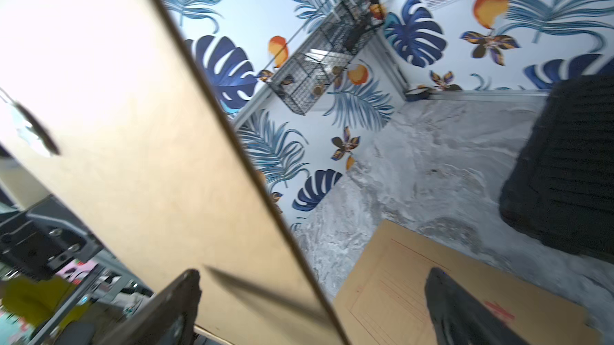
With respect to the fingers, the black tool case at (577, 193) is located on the right.
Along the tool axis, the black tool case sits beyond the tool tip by 7 inches.
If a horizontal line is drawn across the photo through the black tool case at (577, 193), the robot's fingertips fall below it.
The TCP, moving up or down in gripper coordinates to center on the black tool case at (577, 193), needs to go 4 inches down.
